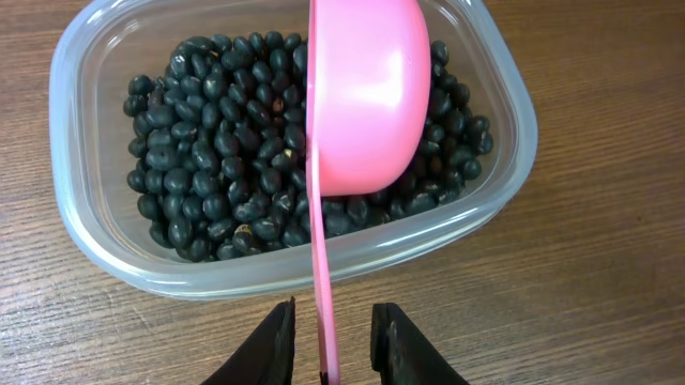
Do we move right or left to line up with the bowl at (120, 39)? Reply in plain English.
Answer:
Relative to my fingers, the bowl at (120, 39) is on my left.
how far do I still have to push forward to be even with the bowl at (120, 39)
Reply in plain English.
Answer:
Moving straight along its axis, the tool tip reaches the level of the bowl at (120, 39) after 7 centimeters.
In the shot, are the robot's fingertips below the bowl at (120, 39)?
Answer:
Yes.
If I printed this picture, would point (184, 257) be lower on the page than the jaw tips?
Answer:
No.
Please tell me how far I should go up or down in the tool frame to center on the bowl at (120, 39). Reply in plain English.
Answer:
For the arm to point straight at the bowl at (120, 39), its up/down shift in gripper coordinates is 7 centimeters up.
